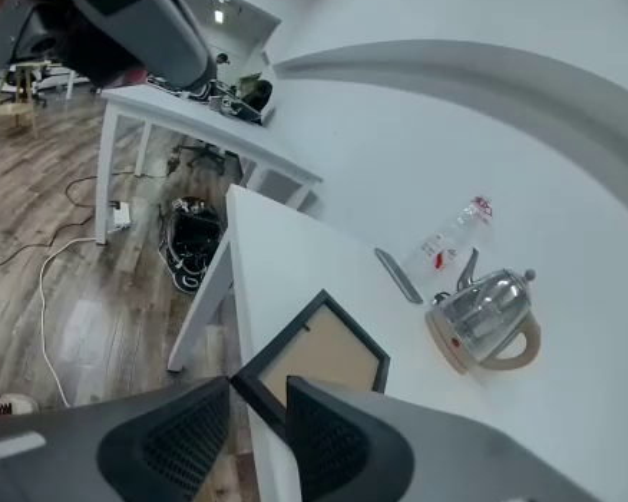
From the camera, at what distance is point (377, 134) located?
3.225ft

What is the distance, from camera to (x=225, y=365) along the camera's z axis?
828mm

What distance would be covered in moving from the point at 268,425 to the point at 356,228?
875mm

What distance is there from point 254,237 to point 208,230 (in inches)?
49.85

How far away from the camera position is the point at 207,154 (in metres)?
2.457

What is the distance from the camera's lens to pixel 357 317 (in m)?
0.290

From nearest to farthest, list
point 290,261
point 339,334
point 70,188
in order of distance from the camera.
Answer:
point 339,334 < point 290,261 < point 70,188

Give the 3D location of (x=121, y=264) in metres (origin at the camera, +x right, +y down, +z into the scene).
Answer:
(-0.985, 0.049, 0.836)

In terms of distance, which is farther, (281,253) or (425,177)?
(425,177)

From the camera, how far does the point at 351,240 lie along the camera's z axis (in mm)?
532

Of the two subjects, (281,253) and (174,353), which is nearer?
(281,253)

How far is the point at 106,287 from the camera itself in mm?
702

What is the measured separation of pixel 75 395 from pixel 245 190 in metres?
0.885

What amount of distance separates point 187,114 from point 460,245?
3.412ft

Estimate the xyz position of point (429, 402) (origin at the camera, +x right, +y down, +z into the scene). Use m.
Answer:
(0.168, 0.197, 0.249)

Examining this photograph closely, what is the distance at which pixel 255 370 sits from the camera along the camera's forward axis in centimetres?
13.1

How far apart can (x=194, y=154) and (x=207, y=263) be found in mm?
2092

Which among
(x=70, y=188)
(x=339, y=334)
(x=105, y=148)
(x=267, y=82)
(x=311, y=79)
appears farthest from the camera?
(x=267, y=82)

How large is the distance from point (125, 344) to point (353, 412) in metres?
0.981

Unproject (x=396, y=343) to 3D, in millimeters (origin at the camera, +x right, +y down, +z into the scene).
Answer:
(127, 133, 306)

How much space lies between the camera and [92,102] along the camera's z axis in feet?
6.850

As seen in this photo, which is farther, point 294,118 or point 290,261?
point 294,118

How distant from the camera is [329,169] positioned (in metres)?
1.213
